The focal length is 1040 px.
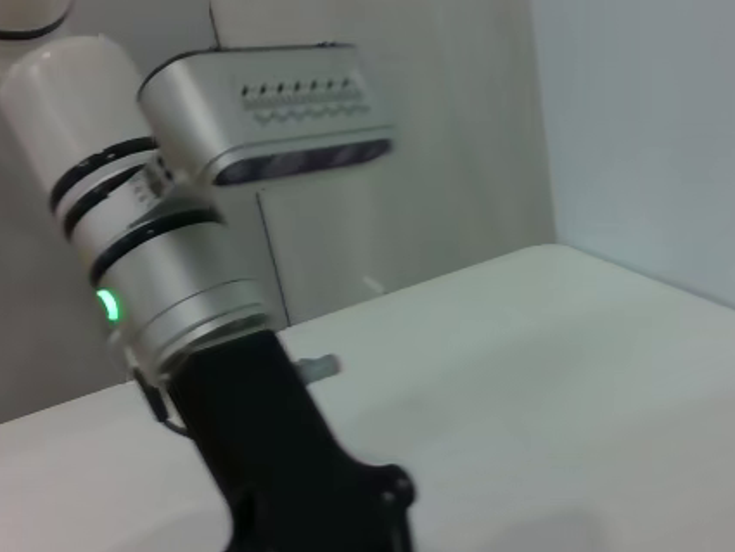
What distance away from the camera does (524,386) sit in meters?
0.665

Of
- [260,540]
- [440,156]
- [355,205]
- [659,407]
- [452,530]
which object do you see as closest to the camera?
[260,540]

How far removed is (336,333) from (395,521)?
0.437m

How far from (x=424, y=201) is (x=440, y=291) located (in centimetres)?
64.5

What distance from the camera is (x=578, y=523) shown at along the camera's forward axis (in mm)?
519

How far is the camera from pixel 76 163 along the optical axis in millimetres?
388

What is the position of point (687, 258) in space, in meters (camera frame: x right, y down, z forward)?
(0.231, -0.013, 0.745)

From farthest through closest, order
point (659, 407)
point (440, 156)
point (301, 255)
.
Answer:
point (301, 255) → point (440, 156) → point (659, 407)

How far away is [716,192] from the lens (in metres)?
0.696

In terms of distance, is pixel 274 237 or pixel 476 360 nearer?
pixel 476 360

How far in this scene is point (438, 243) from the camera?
1.478m

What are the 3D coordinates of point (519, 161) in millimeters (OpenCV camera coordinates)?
(182, -137, 1246)

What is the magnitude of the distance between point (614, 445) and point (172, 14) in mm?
1235

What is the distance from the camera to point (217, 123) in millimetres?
345

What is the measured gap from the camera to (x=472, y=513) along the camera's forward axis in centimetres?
54.3

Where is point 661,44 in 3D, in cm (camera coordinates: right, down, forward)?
(19.9, -15.7, 70.4)

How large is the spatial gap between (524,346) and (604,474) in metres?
0.175

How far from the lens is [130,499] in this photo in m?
0.617

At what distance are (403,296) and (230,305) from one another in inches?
18.82

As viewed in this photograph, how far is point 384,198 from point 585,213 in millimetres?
746

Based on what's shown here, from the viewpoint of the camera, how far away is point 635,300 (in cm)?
76.3

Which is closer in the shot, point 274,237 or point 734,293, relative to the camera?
point 734,293

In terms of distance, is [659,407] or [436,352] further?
[436,352]
